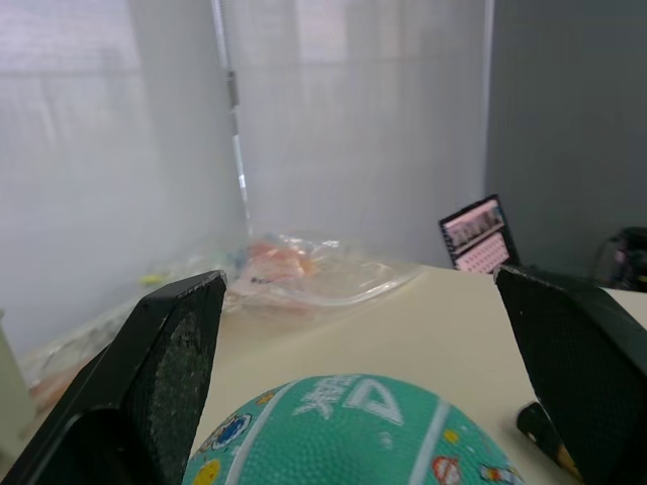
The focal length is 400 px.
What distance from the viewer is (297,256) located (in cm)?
67.9

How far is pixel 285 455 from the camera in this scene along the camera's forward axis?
0.438 feet

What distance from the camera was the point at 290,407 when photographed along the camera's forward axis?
0.502 feet

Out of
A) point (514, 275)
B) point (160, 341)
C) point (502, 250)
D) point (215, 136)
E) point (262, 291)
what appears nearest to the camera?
point (160, 341)

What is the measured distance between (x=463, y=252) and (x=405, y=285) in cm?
41.9

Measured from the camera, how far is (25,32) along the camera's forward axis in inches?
24.19

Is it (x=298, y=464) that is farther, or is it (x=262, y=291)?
(x=262, y=291)

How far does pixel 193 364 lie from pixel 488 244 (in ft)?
3.548

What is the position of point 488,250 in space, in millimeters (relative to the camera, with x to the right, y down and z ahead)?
(441, 27, 1046)

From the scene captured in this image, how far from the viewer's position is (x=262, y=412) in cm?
15.3

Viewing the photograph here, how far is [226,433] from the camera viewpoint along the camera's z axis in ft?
0.487

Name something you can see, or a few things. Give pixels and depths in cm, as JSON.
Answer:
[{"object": "ball", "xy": [344, 433], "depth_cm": 14.2}]

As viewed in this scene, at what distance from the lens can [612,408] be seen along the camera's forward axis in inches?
2.46

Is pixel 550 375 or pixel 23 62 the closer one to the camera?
pixel 550 375

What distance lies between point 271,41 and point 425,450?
35.87 inches

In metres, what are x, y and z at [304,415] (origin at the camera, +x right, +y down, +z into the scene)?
(-0.007, 0.067, 0.149)

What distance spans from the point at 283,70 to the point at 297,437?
2.968 feet

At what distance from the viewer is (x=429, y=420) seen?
0.158 meters
